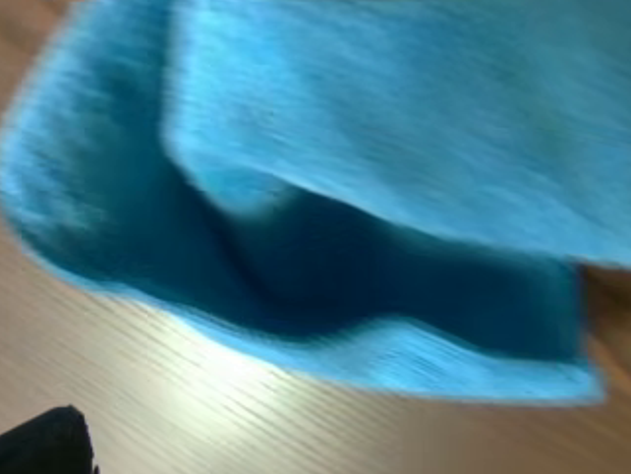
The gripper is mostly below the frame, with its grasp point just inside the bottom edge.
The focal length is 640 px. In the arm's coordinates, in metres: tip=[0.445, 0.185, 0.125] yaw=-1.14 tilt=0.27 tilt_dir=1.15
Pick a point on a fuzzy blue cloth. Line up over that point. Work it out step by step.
Fuzzy blue cloth: pixel (335, 134)
Where the gripper would land: (462, 252)
Error right in the picture ≈ -0.034 m
Error up in the picture ≈ 0.041 m
Picture right, in the arm's axes = (cos(yaw), sin(yaw)) = (cos(-1.14), sin(-1.14)) = (0.418, -0.909)
Picture up, in the arm's axes = (-sin(yaw), cos(yaw)) = (0.909, 0.418)
Move = error right × picture right + error up × picture up = -0.034 × (0.418, -0.909) + 0.041 × (0.909, 0.418) = (0.023, 0.048) m
New position = tip + move = (0.445, 0.185) + (0.023, 0.048) = (0.468, 0.233) m
Distance to move = √(0.023² + 0.048²) = 0.053 m
Already lined up (within 0.02 m)? 0.053 ≥ 0.02, so no
